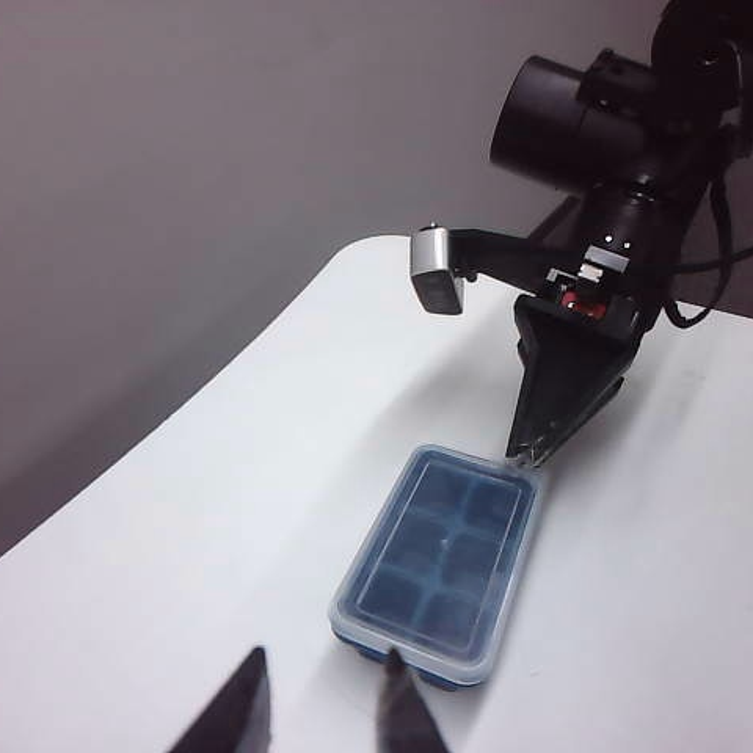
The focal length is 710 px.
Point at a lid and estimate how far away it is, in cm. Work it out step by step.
Position in the image: (427, 589)
Endpoints: (370, 530), (511, 587)
Span in the image = sqrt((511 - 370)^2 + (587 - 530)^2) = 152 px
Actual span: about 6.8 cm
Depth = focal length * actual span / span in the image = 710 * 6.8 / 152 = 31.8 cm
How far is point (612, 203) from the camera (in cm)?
34.3
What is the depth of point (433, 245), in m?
0.38
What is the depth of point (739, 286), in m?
1.66
